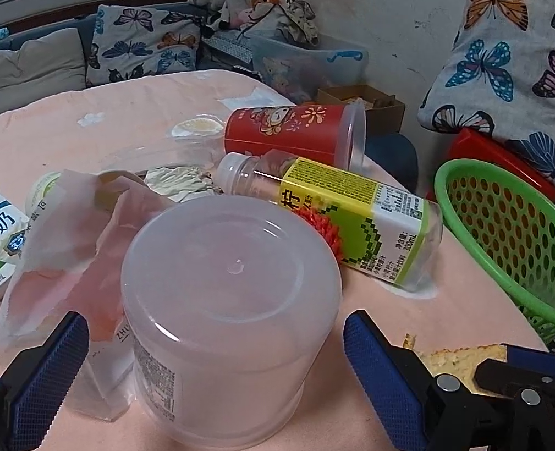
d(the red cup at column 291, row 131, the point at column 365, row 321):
7.5 in
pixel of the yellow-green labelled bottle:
column 345, row 215
